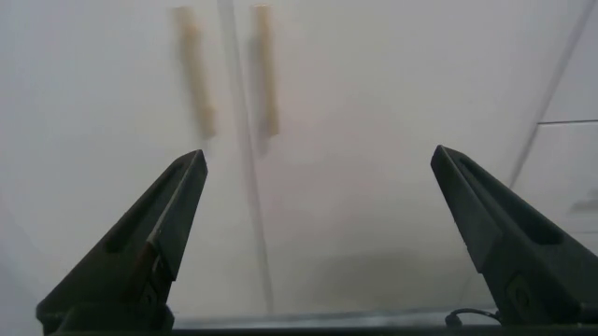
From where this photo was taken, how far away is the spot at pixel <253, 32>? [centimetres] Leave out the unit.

31.2

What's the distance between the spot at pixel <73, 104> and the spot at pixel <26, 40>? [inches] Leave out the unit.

2.8

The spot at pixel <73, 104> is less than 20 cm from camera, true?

Nope

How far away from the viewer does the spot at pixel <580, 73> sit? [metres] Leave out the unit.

0.374

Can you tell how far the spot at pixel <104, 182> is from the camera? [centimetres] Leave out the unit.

41.2

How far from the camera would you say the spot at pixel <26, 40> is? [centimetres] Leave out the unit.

30.0

